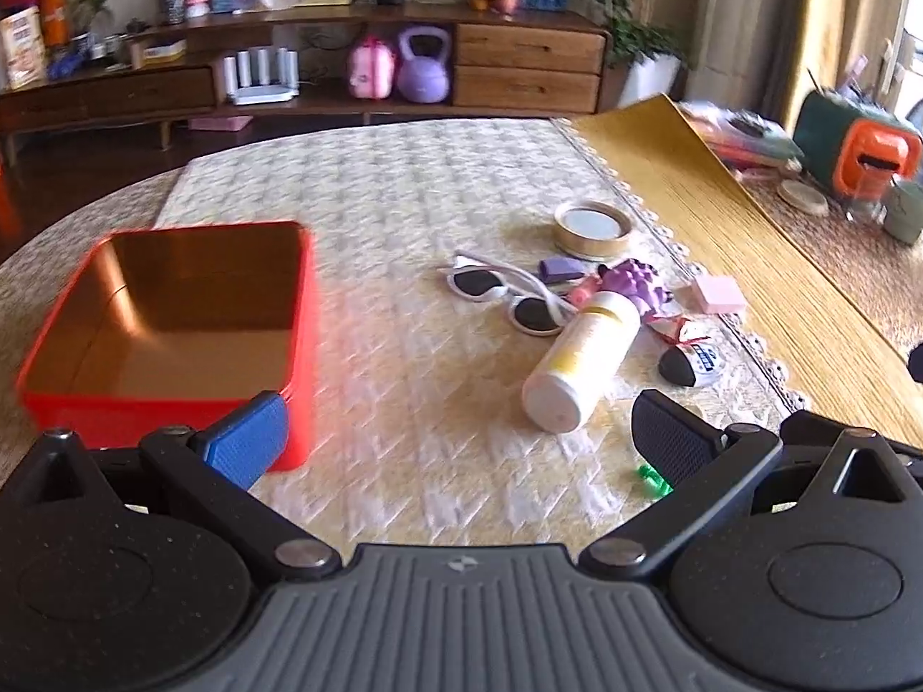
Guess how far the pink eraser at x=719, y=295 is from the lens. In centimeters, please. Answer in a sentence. From where the picture was taken, the pink eraser at x=719, y=295 is about 43.8 centimeters away.
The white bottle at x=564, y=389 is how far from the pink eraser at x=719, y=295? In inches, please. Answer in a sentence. Taking depth into account, the pink eraser at x=719, y=295 and the white bottle at x=564, y=389 are 8.7 inches apart.
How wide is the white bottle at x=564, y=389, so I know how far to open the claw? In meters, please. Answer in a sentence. The white bottle at x=564, y=389 has a width of 0.043 meters.
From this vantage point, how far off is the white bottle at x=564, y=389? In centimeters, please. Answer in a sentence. The distance from the camera to the white bottle at x=564, y=389 is 30.2 centimeters.
